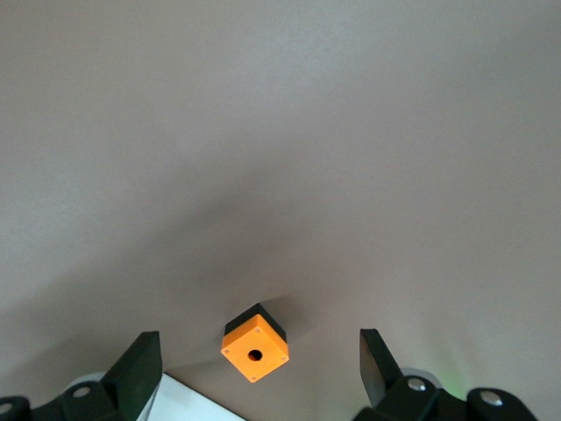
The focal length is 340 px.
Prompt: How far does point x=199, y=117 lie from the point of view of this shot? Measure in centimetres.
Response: Roughly 45.8 cm

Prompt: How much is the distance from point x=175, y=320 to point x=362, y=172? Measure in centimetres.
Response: Roughly 37.7 cm

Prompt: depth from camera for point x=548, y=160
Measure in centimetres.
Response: Roughly 50.0 cm

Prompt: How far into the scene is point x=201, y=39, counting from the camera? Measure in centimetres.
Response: Roughly 42.9 cm

